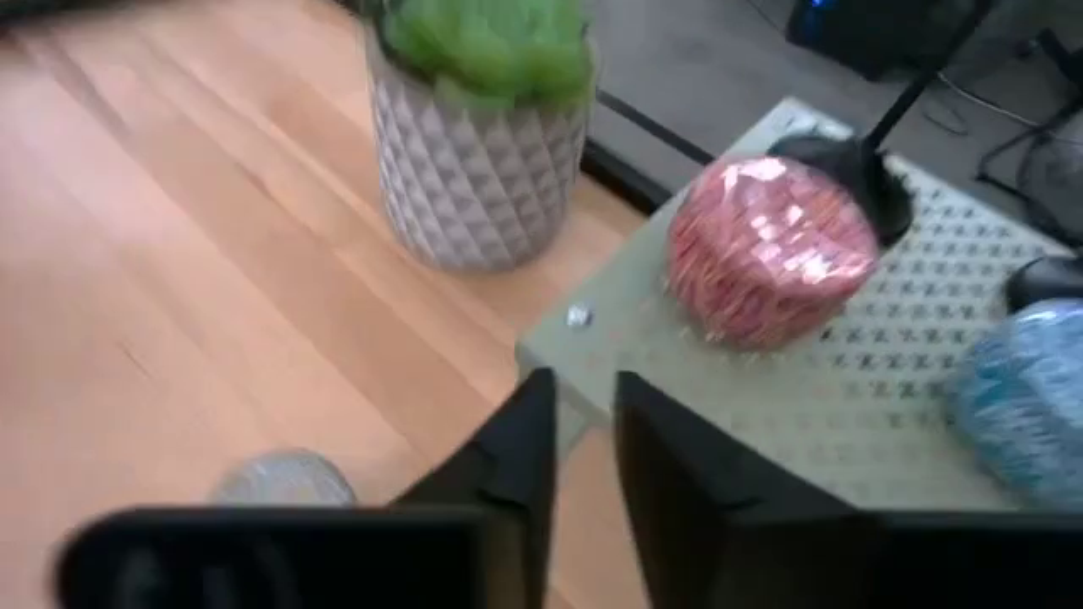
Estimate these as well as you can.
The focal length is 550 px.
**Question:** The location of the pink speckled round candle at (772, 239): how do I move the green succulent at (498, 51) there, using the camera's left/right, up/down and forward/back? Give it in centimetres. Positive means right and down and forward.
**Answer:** [+9.0, +9.2, -7.4]

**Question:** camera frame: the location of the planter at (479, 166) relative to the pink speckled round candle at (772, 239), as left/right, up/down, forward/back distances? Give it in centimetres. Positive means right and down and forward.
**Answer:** [-10.3, -5.2, +12.2]

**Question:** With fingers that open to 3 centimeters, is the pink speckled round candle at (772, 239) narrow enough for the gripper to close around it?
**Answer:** Nope

